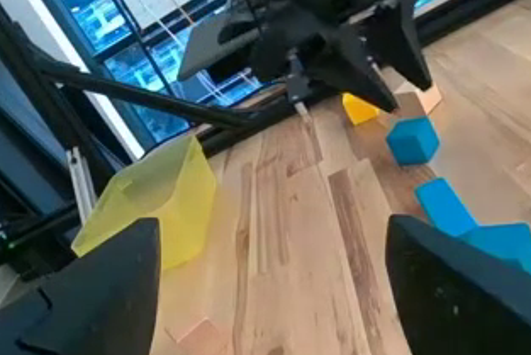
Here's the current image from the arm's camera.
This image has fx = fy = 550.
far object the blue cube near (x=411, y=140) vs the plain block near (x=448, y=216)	the blue cube
